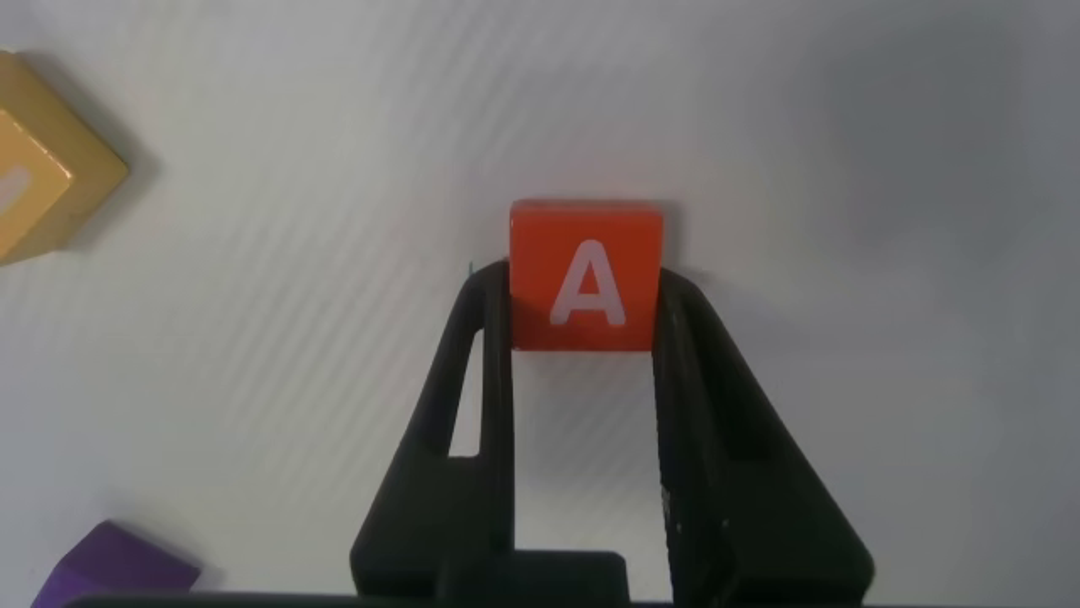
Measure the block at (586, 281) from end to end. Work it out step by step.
Actual size ≈ 3.1 cm
Edge pixels: (586, 201), (586, 350)
Size in the image = 350 - 201 = 149 px
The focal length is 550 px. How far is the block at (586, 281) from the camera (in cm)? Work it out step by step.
Depth = focal length * actual size / size in the image = 550 * 3.1 / 149 = 11.4 cm
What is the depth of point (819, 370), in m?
0.135
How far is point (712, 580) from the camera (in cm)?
7.1
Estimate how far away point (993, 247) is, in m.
0.125
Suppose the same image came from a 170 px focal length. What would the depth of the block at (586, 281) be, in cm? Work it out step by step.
Depth = focal length * actual size / size in the image = 170 * 3.1 / 149 = 3.5 cm
